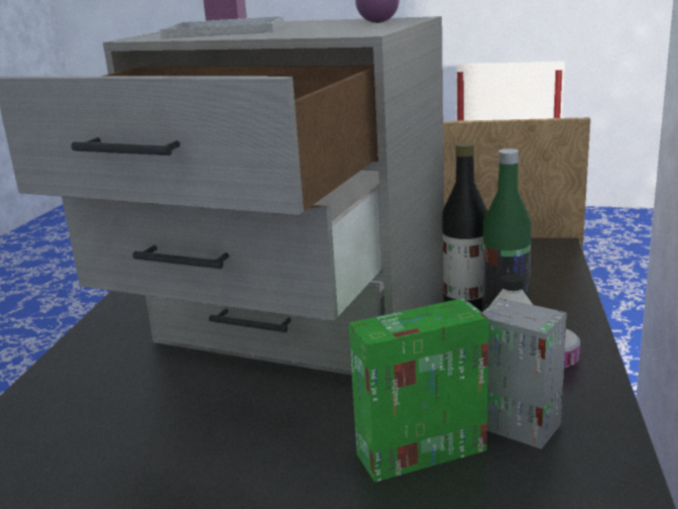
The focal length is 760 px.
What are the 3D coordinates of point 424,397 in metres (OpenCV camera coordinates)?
(0.102, 0.171, 0.911)

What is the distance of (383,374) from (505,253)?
0.412m

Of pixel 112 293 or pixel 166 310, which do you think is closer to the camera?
pixel 166 310

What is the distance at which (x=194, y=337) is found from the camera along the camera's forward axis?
1.254 m

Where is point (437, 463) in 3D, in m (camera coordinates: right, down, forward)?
(0.123, 0.260, 0.952)

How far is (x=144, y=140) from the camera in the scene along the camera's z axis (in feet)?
2.869

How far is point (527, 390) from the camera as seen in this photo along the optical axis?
37.48 inches

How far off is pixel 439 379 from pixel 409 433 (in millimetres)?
77

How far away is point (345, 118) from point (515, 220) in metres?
0.390

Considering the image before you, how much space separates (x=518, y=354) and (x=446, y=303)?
0.357ft

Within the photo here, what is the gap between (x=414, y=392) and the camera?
0.903m

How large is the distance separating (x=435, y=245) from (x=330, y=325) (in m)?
0.252

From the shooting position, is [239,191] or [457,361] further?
[457,361]

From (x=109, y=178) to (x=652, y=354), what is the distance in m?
1.221

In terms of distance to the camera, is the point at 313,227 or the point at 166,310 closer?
the point at 313,227

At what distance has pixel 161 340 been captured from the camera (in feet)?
4.273

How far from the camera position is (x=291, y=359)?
1.189 m

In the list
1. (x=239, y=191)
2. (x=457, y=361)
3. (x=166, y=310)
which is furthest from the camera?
(x=166, y=310)

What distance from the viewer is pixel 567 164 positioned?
1.593m

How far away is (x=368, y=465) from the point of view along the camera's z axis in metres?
0.939

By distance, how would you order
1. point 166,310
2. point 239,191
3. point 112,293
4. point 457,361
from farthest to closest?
point 112,293, point 166,310, point 457,361, point 239,191

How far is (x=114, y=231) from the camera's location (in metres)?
1.040

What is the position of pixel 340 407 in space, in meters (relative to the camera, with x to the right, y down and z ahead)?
(0.002, 0.218, 1.087)
